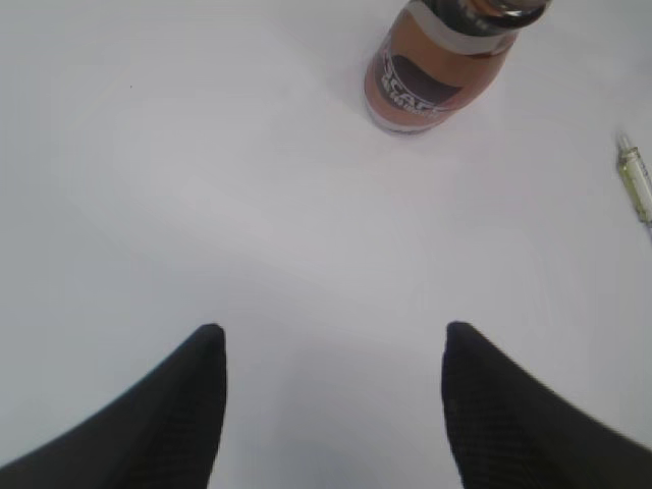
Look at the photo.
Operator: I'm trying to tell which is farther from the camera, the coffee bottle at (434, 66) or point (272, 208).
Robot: point (272, 208)
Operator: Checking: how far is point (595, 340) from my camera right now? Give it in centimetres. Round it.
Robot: 32
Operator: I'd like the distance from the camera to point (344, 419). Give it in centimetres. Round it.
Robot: 30
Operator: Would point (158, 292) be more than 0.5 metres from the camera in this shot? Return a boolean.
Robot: False
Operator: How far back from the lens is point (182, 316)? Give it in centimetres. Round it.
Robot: 29
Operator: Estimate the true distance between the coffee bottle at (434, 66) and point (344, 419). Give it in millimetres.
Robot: 202
